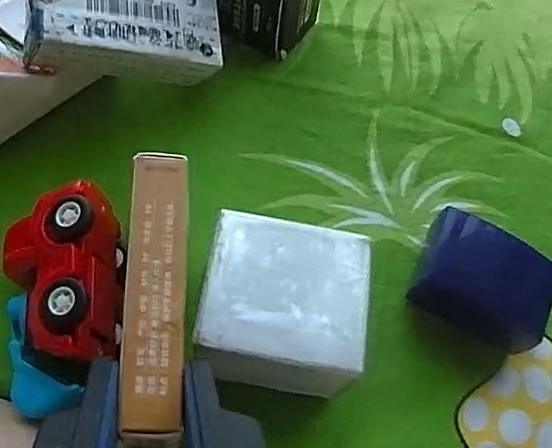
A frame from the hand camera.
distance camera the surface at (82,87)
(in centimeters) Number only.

19.1

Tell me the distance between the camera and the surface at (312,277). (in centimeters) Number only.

13.3

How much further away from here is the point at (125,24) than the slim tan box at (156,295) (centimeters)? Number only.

4.3

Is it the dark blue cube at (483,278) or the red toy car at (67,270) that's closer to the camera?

red toy car

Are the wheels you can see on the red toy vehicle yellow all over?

No, the wheels have black tires with light-colored hubs.

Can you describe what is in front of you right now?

I see a green cloth printed with pale grass-like leaves, and my gripper is around a narrow brown box with printed text. Nearby are a red toy vehicle, a blue item partly beneath it, a white box and a dark blue block. More boxes sit near the top of the view, one of them with a barcode.

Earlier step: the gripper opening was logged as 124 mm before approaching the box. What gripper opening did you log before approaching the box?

I logged a gripper opening of 124 mm.

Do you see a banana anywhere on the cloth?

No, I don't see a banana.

